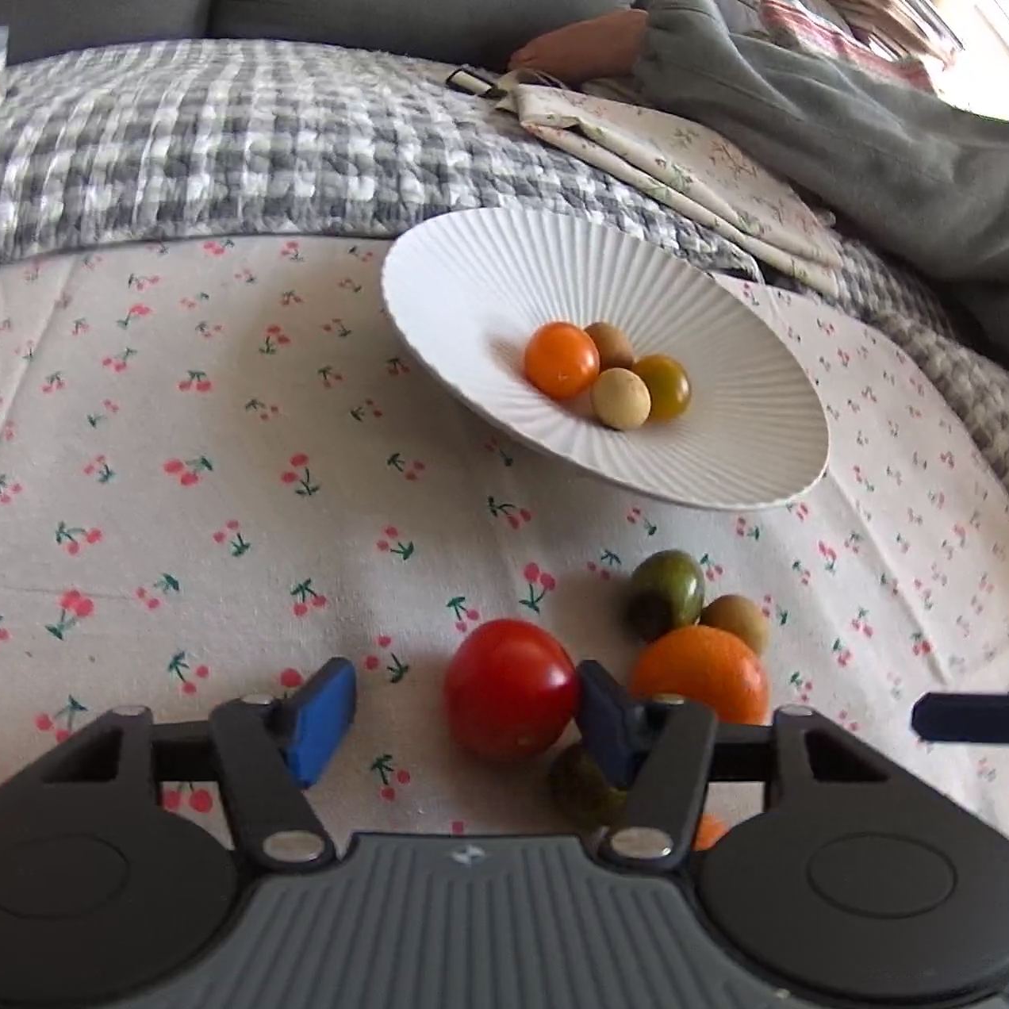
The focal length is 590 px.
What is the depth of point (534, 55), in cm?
52.9
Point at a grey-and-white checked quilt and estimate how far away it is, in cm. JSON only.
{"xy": [150, 141], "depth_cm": 25.6}
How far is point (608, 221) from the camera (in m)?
0.350
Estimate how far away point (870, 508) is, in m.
0.280
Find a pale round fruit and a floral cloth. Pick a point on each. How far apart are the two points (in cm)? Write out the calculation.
Pale round fruit: pixel (622, 399), depth ~ 23.5 cm
Floral cloth: pixel (172, 477), depth ~ 19.1 cm
Difference in the image plane ~ 17.3 cm
Depth difference = 23.5 - 19.1 = 4.4 cm
Straight-line distance = sqrt(difference in the image plane**2 + depth difference**2) = sqrt(17.3**2 + 4.4**2) = 17.9 cm
